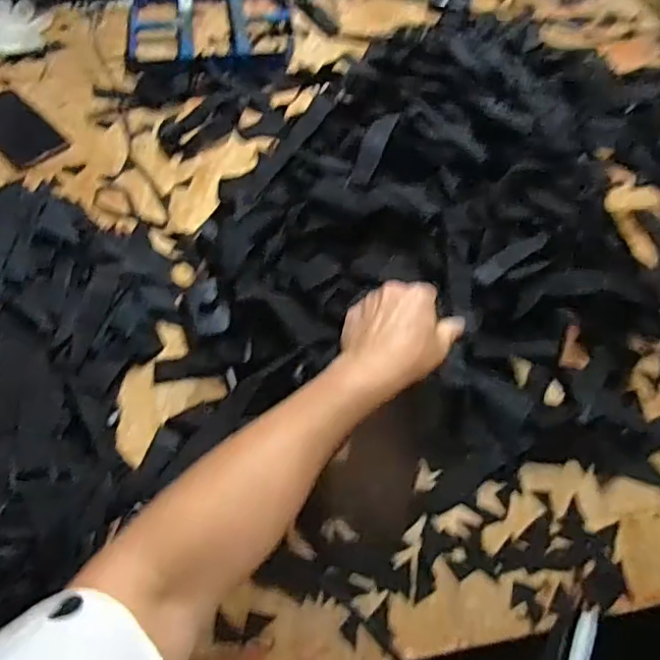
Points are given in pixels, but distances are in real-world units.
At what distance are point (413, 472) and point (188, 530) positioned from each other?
26.5 centimetres

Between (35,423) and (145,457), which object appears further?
(145,457)

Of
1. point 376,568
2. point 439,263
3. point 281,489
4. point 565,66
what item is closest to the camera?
point 281,489

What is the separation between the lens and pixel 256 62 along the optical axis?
87.5 centimetres

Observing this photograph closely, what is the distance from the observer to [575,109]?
0.80 metres

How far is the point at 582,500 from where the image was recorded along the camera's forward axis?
55.0 cm

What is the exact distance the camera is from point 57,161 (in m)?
0.77

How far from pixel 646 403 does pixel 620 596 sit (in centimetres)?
17.6

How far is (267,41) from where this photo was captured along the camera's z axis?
912mm

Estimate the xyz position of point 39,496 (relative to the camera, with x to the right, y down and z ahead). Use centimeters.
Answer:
(-21.4, 12.0, 44.2)

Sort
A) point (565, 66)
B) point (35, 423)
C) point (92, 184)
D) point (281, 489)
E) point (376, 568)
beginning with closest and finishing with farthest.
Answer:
point (281, 489), point (35, 423), point (376, 568), point (92, 184), point (565, 66)

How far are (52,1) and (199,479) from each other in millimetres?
992

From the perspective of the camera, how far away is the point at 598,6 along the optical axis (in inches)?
40.33

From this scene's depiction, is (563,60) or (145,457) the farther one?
(563,60)

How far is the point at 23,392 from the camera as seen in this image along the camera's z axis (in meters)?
0.47

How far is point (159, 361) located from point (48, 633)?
0.35 meters

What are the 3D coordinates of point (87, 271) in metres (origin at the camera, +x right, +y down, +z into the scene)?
(-0.238, -0.058, 0.567)

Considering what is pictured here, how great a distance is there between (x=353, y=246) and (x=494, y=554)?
0.30 m

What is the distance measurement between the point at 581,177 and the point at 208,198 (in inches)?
17.42

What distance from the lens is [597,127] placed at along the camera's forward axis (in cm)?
79.1

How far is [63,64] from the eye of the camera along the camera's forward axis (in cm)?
87.9

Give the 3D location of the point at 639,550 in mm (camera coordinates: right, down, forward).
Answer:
(265, 187, 528)
